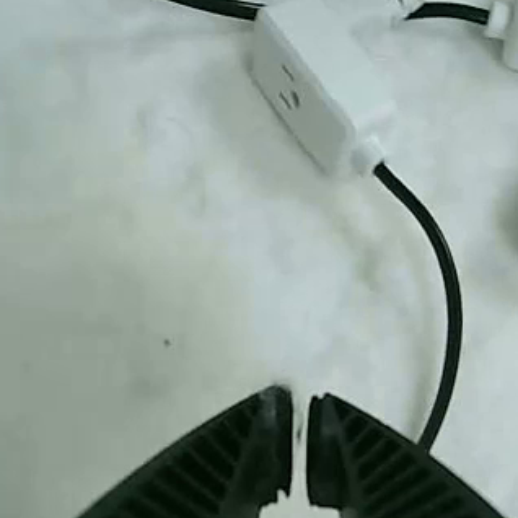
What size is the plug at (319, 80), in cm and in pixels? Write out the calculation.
Actual size ≈ 5.7 cm
Opposite edges: (270, 7), (376, 165)
Size in pixels = sqrt((376 - 270)^2 + (165 - 7)^2) = 190 px
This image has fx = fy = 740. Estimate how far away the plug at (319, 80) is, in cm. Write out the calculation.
Distance = focal length * actual size / size in pixels = 740 * 5.7 / 190 = 22.2 cm
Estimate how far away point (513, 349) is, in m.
0.22
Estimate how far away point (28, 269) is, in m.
0.23
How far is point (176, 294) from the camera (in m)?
0.22
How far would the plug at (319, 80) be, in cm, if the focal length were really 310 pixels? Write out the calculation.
Distance = focal length * actual size / size in pixels = 310 * 5.7 / 190 = 9.3 cm
